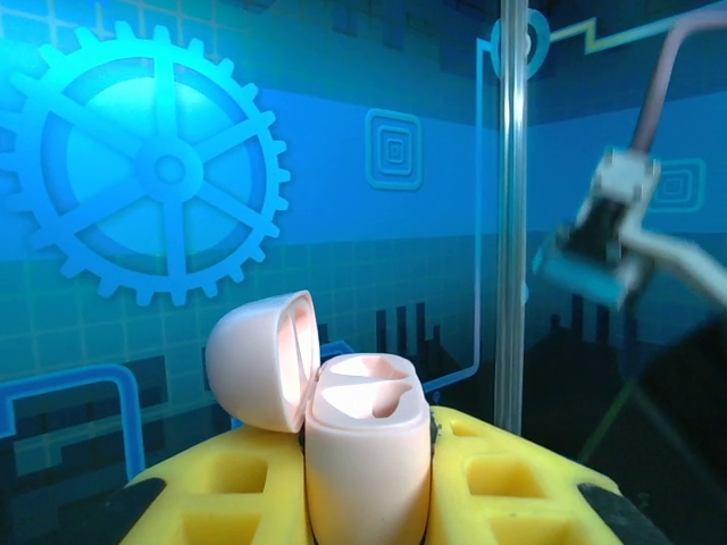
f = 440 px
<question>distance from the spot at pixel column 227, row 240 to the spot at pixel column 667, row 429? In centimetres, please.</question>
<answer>~46.5cm</answer>
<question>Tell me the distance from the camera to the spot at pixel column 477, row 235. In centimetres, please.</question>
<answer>~80.5cm</answer>
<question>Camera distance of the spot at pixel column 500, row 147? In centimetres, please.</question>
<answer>~81.5cm</answer>
